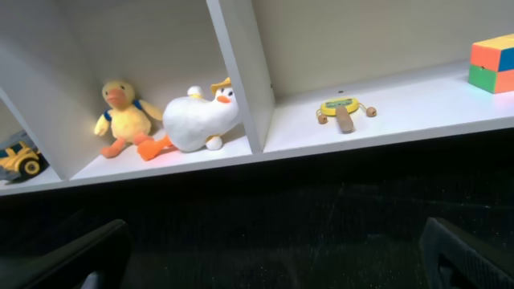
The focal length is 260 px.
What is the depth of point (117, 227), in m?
0.088
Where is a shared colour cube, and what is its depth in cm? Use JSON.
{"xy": [491, 71], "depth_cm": 29.7}
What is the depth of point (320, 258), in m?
0.272
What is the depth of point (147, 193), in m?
0.476
